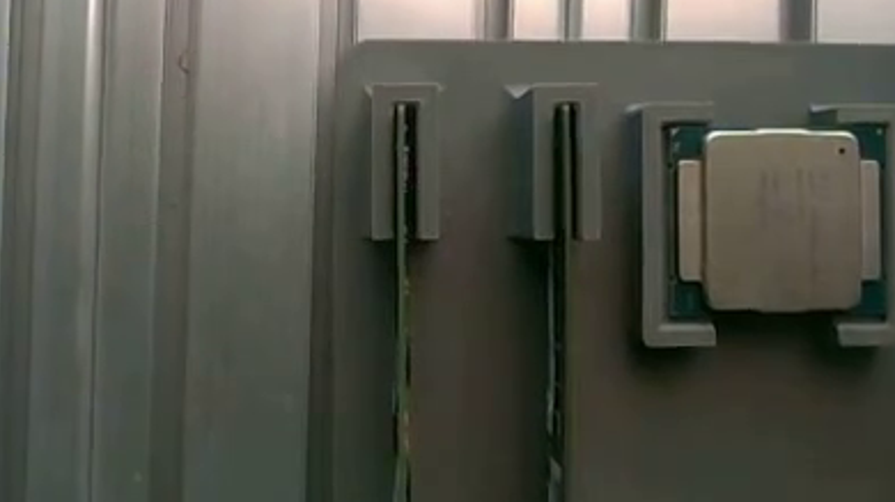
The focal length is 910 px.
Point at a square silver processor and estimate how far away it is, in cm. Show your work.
Position in the image: (783, 244)
Edge pixels: (680, 220), (864, 220)
Span in the image = 864 − 680 = 184 px
Real span ≈ 4.4 cm
Distance = focal length × real span / span in the image = 910 × 4.4 / 184 = 21.8 cm
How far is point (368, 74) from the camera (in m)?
0.226
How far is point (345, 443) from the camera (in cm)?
22.5
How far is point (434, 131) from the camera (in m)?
0.203
